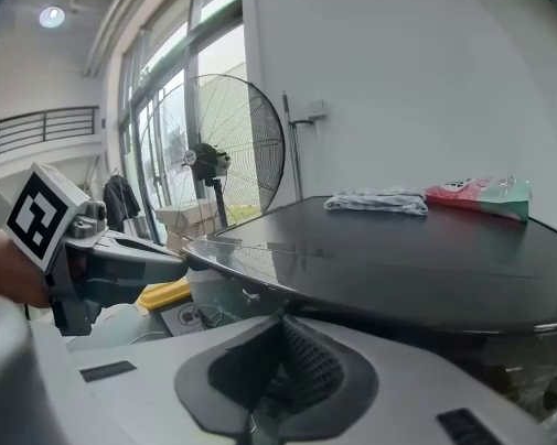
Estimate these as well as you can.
<question>how much farther is pixel <327, 87> compared to pixel <422, 202>
Answer in centimetres. Number only.</question>
<answer>45.1</answer>
<question>I want to know how far pixel <163, 219> is from the camera. Answer in centimetres. Number only.</question>
<answer>123.8</answer>
<question>need distance pixel <372, 120> to pixel <163, 219>
Answer in centimetres. Number only.</question>
<answer>156.7</answer>
